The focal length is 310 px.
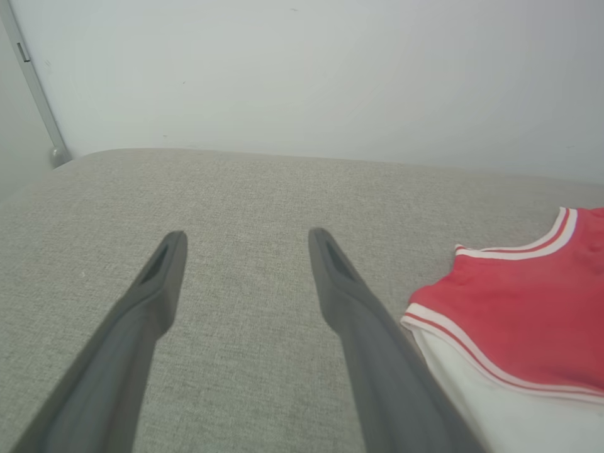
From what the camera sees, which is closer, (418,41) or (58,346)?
(58,346)

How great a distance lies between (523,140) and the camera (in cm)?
56.7

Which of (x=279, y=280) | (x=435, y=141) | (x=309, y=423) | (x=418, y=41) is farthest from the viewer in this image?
(x=435, y=141)

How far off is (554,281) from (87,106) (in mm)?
802

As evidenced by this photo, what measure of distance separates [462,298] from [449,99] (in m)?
0.44

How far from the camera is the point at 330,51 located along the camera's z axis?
0.51 meters

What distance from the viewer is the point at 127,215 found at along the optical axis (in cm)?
27.5

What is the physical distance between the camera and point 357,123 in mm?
577

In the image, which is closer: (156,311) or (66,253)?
(156,311)

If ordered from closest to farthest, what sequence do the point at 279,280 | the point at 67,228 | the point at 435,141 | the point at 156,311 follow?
1. the point at 156,311
2. the point at 279,280
3. the point at 67,228
4. the point at 435,141

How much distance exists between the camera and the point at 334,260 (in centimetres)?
9.2

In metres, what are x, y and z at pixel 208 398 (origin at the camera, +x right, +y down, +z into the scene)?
(-0.049, 0.091, 0.159)

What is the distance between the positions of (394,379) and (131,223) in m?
0.27

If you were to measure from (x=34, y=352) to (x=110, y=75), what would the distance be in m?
0.59

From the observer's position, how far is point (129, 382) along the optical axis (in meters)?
0.06

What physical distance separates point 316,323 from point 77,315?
15.8 centimetres

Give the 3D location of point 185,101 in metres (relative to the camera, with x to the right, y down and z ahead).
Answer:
(-0.230, -0.250, 0.581)

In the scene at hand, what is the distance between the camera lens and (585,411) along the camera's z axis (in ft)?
0.55

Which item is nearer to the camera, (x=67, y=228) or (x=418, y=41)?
(x=67, y=228)

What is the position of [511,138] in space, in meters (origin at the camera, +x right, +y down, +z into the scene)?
(0.362, -0.153, 0.567)

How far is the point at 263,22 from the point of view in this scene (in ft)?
1.61

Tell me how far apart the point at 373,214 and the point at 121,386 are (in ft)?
0.86

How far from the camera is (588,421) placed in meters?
0.16
